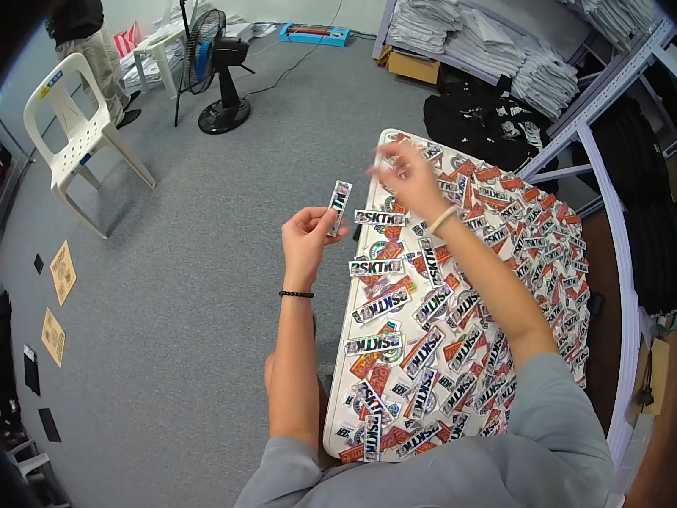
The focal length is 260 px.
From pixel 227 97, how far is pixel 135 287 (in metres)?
0.919

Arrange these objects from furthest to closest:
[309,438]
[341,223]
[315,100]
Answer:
1. [315,100]
2. [341,223]
3. [309,438]

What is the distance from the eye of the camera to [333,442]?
0.300 metres

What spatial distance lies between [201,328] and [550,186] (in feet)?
5.732

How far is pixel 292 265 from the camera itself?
35.0 cm

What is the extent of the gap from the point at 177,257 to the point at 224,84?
78.7 centimetres

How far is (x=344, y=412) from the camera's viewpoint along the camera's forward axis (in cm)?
31.7

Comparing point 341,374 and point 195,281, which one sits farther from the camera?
point 195,281

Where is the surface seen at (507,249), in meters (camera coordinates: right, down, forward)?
(0.321, -0.012, 0.422)

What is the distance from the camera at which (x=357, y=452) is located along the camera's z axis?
0.296m

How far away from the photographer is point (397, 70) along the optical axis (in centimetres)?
121.2

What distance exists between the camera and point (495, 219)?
43.9 cm

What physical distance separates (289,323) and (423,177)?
0.864 ft

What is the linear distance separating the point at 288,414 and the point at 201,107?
1.460m

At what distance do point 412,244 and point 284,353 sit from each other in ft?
0.833

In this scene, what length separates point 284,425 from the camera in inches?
11.28

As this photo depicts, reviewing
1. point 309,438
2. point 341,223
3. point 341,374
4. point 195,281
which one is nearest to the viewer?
point 309,438

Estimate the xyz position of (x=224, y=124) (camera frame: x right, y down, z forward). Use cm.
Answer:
(-57.7, -65.0, 109.3)

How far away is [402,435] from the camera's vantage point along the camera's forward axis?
31.0cm

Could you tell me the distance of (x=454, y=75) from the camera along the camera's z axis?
131.2cm

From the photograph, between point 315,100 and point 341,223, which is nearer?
point 341,223

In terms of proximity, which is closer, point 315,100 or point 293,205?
point 293,205

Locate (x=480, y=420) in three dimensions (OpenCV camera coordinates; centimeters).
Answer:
(23.6, 27.9, 32.1)
